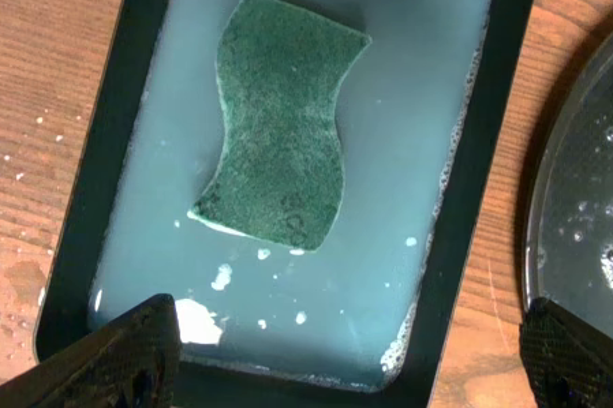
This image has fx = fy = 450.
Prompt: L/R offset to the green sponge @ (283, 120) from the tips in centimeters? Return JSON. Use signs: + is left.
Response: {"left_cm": 3.5}

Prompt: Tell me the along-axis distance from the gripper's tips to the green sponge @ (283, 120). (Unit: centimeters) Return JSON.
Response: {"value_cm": 14.3}

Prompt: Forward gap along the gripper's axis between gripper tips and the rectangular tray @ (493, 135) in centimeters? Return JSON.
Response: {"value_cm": 14.2}

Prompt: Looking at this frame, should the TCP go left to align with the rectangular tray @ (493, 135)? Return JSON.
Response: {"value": false}

